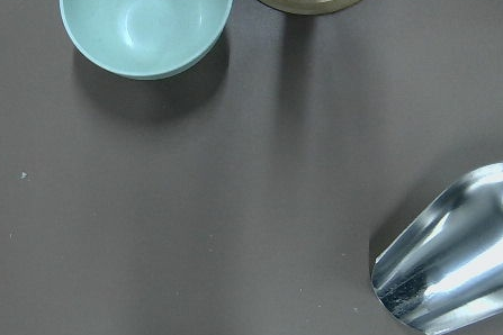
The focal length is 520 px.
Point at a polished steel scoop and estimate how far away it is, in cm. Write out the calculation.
Location: (470, 260)
Edges: (445, 190), (495, 313)
Span in pixels = sqrt((495 - 445)^2 + (313 - 190)^2) = 133 px
Actual span ≈ 9.4 cm
Distance = focal length * actual span / span in pixels = 520 * 9.4 / 133 = 36.8 cm
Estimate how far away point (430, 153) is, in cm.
40.8
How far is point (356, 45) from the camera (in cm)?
42.4
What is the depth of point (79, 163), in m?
0.443
